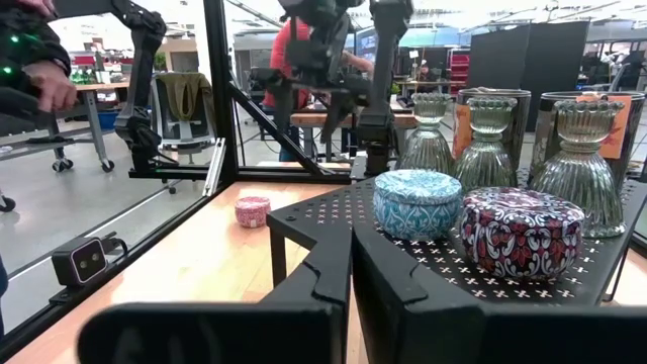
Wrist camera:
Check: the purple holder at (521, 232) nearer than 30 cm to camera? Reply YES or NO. YES
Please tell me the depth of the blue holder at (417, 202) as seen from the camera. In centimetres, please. 21.0 cm
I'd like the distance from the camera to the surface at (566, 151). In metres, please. 0.240 m
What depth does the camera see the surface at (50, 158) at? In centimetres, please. 417.5 cm
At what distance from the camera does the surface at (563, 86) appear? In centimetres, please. 214.9 cm
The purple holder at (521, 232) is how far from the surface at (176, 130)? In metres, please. 2.485 m
